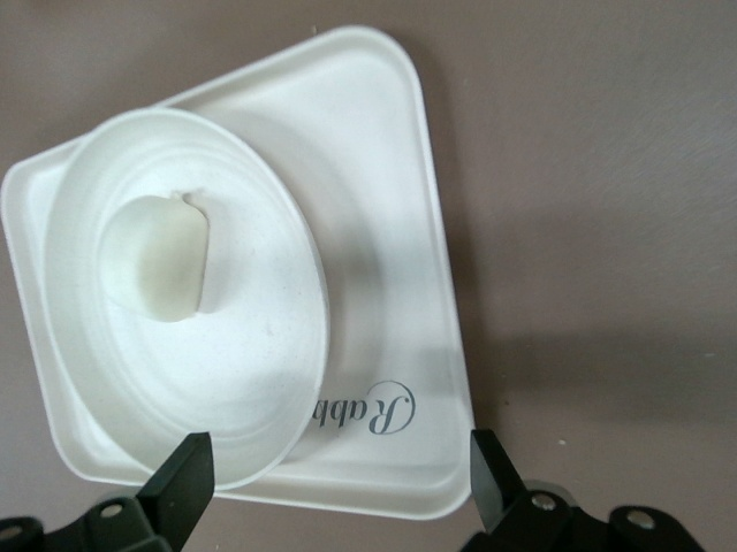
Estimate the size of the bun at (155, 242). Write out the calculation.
True size ~ 6.1 cm
Edges: (145, 316), (162, 196)
Size in pixels = sqrt((162 - 145)**2 + (316 - 196)**2) = 121 px
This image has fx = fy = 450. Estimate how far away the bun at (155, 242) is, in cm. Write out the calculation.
Distance = focal length * true size / size in pixels = 450 * 6.1 / 121 = 22.7 cm
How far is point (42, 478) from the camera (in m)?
0.357
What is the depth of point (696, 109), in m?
0.153
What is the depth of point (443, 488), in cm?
20.6
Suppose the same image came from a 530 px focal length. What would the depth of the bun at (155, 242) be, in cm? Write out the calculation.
Distance = focal length * true size / size in pixels = 530 * 6.1 / 121 = 26.7 cm
